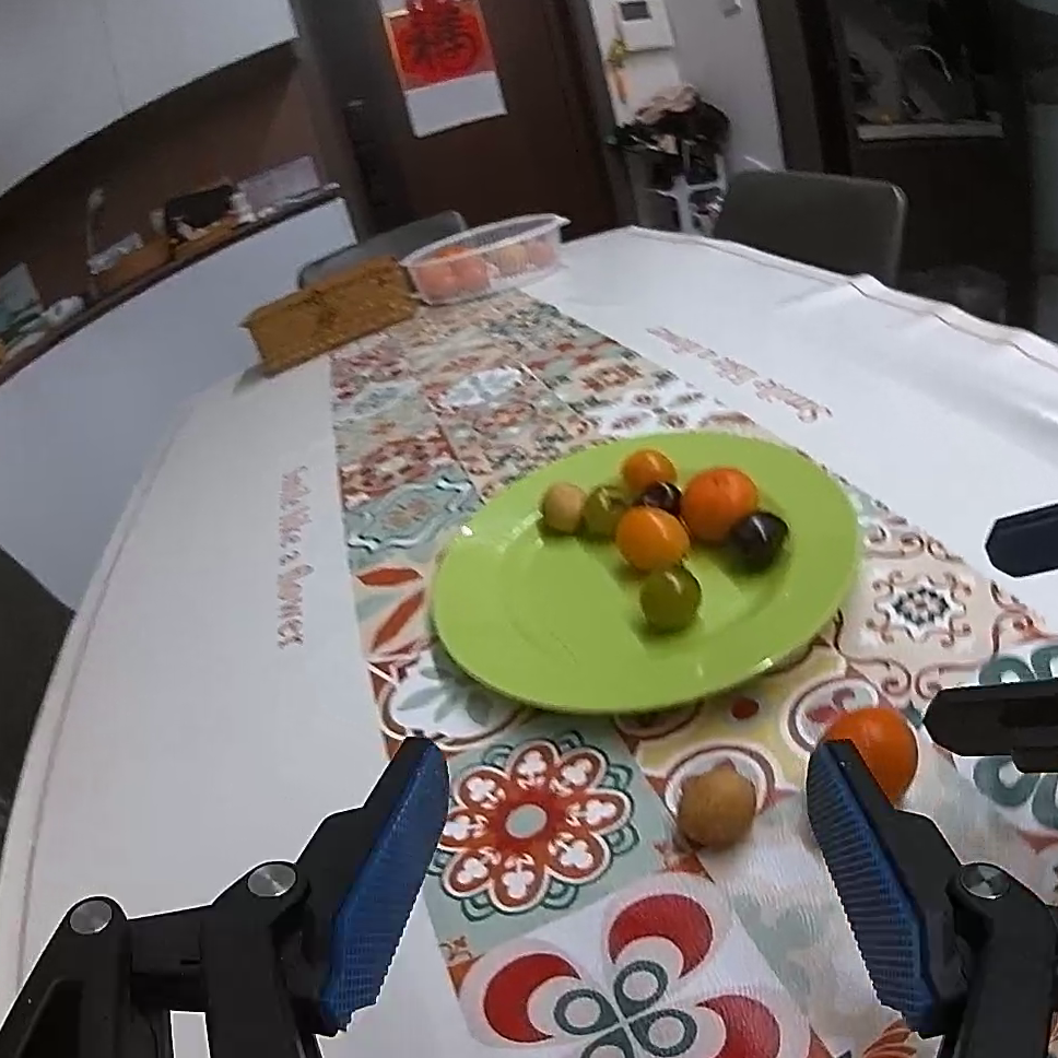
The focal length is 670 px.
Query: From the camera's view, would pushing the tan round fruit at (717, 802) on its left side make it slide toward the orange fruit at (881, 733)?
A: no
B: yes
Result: B
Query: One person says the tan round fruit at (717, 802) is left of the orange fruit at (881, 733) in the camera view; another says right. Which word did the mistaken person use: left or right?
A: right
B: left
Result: A
